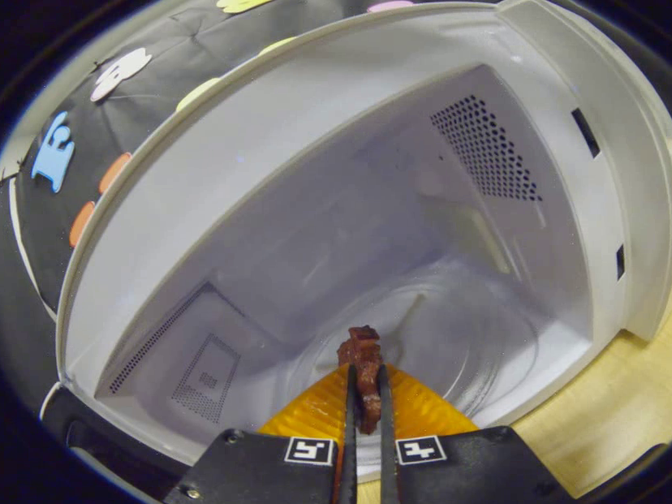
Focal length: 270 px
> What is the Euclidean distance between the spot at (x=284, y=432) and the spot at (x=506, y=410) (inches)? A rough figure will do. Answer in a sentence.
Taking depth into account, the spot at (x=284, y=432) and the spot at (x=506, y=410) are 6 in apart.
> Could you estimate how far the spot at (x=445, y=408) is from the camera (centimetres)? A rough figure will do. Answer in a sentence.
From where the picture was taken, the spot at (x=445, y=408) is about 8 cm away.
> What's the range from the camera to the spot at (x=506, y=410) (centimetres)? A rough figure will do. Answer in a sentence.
Along the camera's viewing axis, the spot at (x=506, y=410) is 11 cm out.
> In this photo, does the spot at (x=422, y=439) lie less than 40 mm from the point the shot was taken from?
nope
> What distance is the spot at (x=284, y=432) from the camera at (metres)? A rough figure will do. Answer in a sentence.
From the viewpoint of this photo, the spot at (x=284, y=432) is 0.07 m away.
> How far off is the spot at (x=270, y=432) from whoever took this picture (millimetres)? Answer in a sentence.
Measured from the camera, the spot at (x=270, y=432) is 69 mm away.
